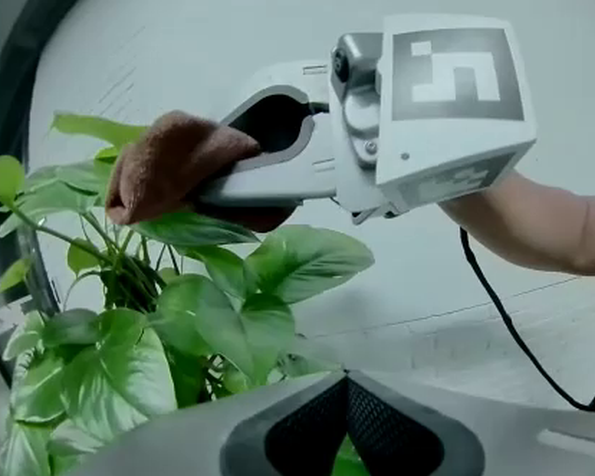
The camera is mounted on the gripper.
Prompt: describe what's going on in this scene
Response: a grey and white gripper with a black and white square marker on it is holding a brown cloth next to a leafy green potted-type plant. someone's arm reaches in from the right behind the gripper, and a black cable hangs below it. the background is a pale wall, and part of another gripper shows along the bottom edge.

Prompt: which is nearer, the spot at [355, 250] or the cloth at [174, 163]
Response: cloth at [174, 163]

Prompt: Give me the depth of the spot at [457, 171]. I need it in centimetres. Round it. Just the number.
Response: 9

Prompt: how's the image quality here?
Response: it's a bit soft and grainy with a cool greenish tint, but bright enough to make things out.

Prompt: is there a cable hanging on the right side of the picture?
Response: yes, a black one

